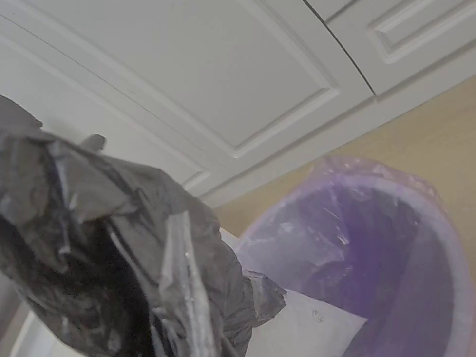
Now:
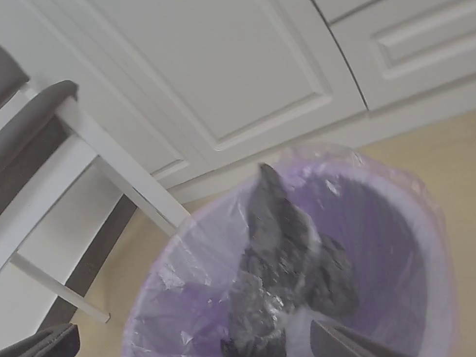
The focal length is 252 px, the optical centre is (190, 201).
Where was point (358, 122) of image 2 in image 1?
[368, 108]
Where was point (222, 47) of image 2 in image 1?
[225, 62]
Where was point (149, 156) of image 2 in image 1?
[171, 173]
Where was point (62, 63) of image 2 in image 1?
[70, 103]
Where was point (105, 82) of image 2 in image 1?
[116, 113]
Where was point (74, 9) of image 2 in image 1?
[72, 50]
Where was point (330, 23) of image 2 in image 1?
[326, 20]
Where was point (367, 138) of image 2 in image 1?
[378, 121]
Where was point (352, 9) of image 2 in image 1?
[345, 4]
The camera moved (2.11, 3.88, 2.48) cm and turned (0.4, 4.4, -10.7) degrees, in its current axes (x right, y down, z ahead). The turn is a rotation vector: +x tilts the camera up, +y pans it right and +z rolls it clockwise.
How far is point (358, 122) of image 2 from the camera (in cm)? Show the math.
Match in image 1: (368, 108)
Lens distortion: too large to triangulate
Depth ~ 43.9 cm
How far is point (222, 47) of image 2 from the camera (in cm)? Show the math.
Match in image 1: (225, 62)
Lens distortion: too large to triangulate
Depth ~ 42.9 cm
